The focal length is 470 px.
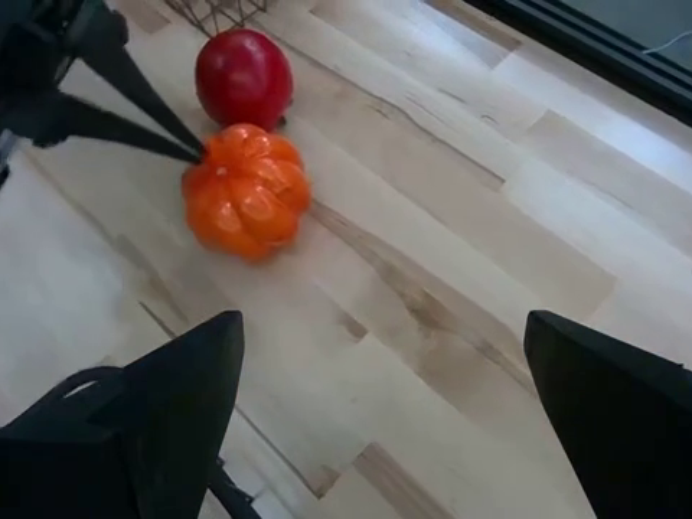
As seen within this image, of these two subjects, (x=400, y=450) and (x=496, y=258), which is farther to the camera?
(x=496, y=258)

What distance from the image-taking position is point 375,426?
0.880ft

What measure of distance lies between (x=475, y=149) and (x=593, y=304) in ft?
0.439

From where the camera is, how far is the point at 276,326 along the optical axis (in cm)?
29.6

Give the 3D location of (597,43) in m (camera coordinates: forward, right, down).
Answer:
(0.351, 0.192, -0.164)

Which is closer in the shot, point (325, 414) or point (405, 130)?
point (325, 414)

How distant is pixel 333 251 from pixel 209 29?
24.3cm

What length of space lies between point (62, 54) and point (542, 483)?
323 mm

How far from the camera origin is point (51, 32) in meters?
0.210

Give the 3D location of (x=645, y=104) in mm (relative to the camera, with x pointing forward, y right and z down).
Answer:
(347, 225, -117)

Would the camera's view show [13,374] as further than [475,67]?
No

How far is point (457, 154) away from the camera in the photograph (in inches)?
13.35

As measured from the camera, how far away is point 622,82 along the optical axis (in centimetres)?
35.1

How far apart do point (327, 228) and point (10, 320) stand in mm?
216

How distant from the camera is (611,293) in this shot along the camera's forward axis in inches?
11.41

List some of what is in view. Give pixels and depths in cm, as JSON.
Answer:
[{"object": "red fruit", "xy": [244, 77], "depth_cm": 31.4}]

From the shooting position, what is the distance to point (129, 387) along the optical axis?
0.069 metres

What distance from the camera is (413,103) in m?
0.361
